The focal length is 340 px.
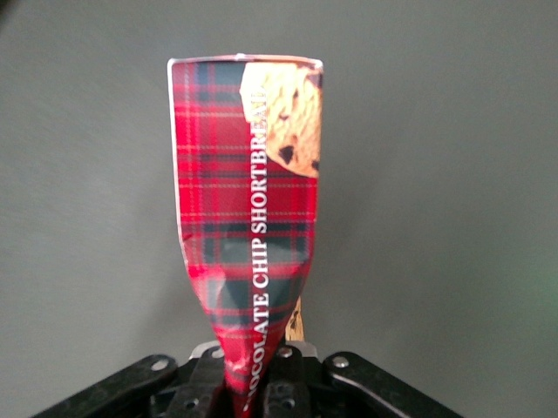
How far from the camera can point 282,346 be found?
118mm

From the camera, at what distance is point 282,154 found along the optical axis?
85 mm

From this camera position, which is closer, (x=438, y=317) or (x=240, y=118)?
(x=240, y=118)

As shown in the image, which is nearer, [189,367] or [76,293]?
[189,367]

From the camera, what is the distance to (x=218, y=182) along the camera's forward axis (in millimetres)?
85

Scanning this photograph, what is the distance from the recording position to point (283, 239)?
8.9 centimetres

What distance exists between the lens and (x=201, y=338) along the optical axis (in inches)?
8.43

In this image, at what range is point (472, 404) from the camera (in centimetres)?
28.0

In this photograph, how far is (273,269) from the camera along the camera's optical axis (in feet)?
0.294

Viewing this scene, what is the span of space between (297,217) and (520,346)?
0.301 metres

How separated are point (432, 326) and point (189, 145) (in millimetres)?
247

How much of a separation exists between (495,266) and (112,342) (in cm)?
28.2

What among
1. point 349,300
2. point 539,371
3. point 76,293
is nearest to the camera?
point 76,293

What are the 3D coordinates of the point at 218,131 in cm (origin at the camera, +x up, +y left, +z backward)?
(2.0, 1.6, -8.3)

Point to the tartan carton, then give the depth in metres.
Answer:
[247,200], 0.087 metres

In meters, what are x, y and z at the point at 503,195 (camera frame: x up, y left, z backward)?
(0.014, -0.172, -0.260)

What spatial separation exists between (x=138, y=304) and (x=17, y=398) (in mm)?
80

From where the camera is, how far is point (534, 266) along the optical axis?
278mm
